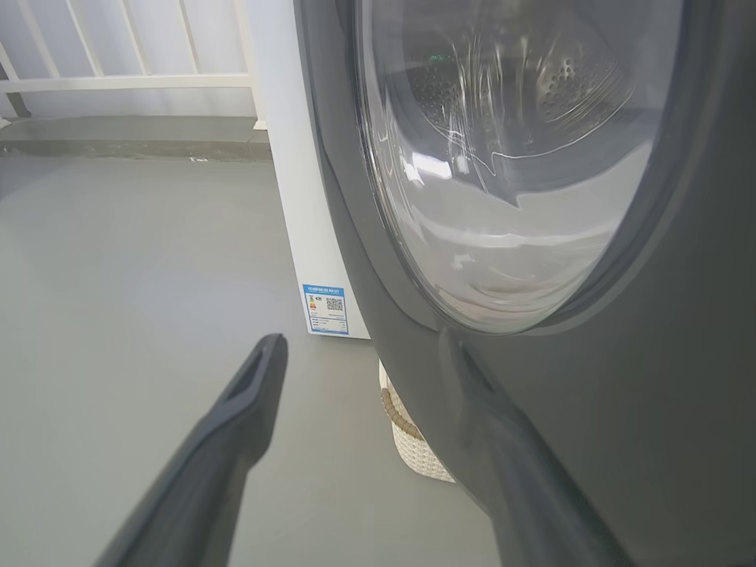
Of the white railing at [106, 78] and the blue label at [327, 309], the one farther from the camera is the white railing.
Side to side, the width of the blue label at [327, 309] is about 0.068 metres.
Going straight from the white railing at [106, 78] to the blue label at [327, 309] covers 1.235 metres.
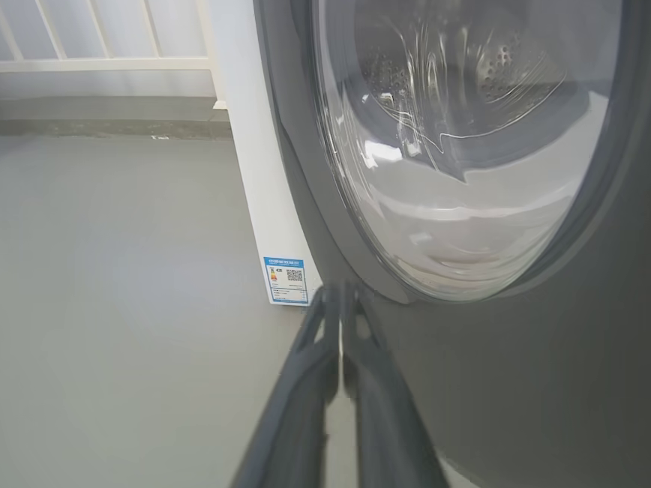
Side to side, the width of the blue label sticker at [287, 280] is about 0.069 metres.
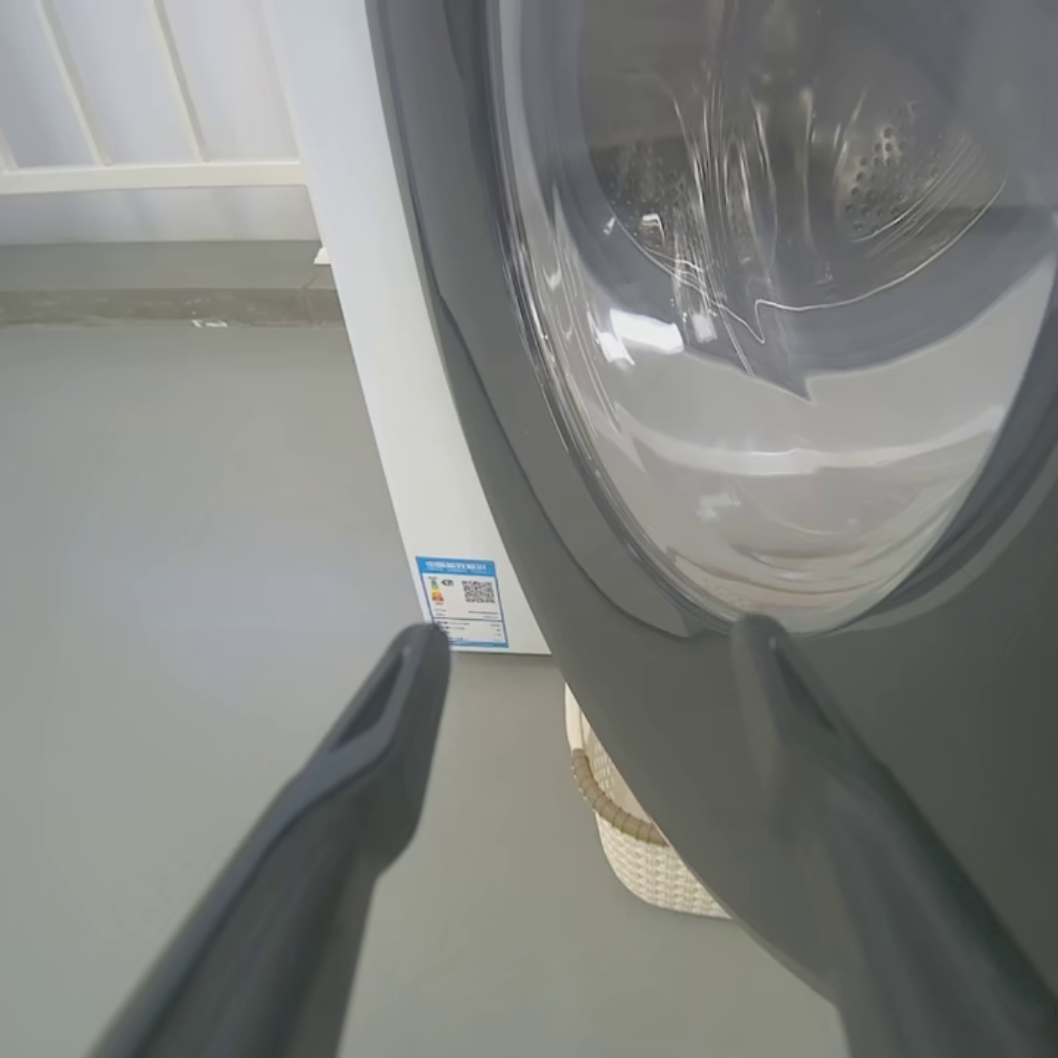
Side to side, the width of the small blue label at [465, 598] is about 0.064 metres.
